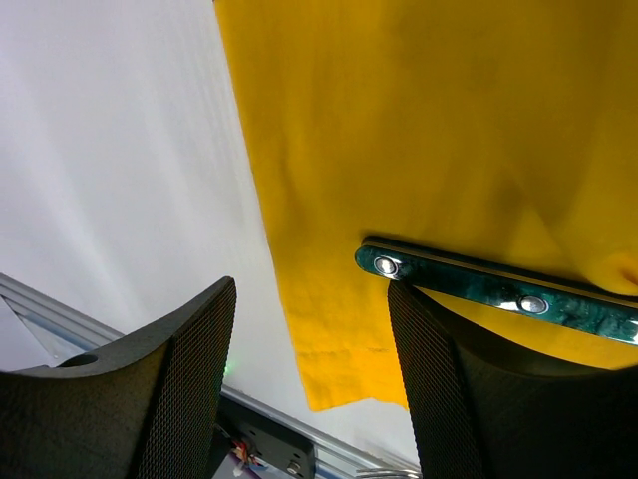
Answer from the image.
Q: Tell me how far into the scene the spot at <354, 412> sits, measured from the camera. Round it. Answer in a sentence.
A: The spot at <354, 412> has a depth from the camera of 9 inches.
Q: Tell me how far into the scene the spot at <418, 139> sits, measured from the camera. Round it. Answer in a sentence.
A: The spot at <418, 139> has a depth from the camera of 4 inches.
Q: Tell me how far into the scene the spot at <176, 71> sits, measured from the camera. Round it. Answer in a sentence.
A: The spot at <176, 71> has a depth from the camera of 5 inches.
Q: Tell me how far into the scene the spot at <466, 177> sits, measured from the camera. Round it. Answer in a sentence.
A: The spot at <466, 177> has a depth from the camera of 4 inches.
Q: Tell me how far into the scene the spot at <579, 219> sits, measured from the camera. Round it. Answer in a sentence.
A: The spot at <579, 219> has a depth from the camera of 4 inches.
